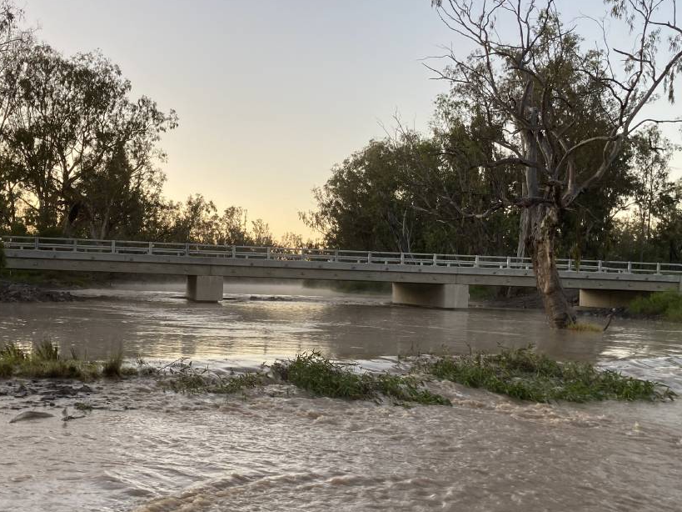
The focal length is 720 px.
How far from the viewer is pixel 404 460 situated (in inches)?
261

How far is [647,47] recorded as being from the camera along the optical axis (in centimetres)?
2350

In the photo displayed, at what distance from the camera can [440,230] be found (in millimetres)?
64346

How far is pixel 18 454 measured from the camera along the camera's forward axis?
19.6 feet

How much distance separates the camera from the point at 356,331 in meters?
23.3

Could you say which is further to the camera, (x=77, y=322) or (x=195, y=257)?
(x=195, y=257)

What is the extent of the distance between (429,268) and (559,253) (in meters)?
17.2

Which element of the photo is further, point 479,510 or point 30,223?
point 30,223

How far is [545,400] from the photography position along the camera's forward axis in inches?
394

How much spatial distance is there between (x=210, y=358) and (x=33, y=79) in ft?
125

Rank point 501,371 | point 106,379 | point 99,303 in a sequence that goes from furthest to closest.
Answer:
point 99,303 > point 501,371 > point 106,379

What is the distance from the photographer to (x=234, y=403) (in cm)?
887

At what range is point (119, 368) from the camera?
10.0 m

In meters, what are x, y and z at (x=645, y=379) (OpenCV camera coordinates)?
(5.21, 2.12, 12.84)

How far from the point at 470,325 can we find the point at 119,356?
66.4 feet

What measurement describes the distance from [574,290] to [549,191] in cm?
3385

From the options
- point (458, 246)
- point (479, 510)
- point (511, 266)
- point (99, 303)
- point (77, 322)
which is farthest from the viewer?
point (458, 246)

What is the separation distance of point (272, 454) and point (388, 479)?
1.19m

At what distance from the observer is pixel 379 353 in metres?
15.9

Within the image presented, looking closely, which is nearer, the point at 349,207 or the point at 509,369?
the point at 509,369

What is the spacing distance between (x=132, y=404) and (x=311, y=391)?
2454 mm

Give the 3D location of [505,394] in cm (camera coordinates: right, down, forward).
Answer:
(233, 196, 1048)

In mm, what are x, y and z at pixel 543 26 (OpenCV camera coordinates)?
(6596, -7511, 24274)
